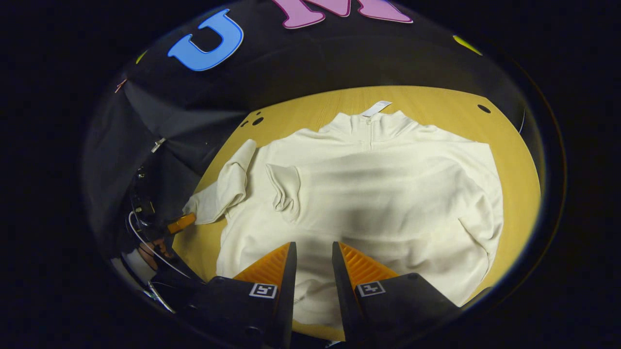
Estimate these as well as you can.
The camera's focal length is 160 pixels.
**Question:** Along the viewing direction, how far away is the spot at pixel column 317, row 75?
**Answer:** It's roughly 0.445 m from the lens.

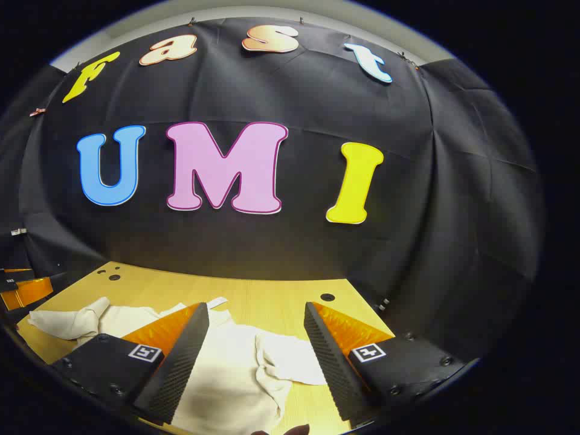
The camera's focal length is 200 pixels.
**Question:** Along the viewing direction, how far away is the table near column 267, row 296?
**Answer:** It's roughly 0.651 m from the lens.

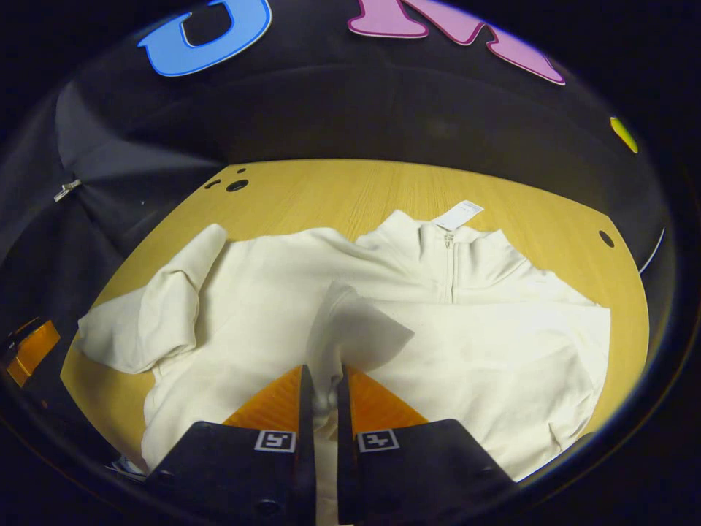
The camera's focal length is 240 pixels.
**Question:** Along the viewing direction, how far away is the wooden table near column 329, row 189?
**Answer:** It's roughly 0.424 m from the lens.

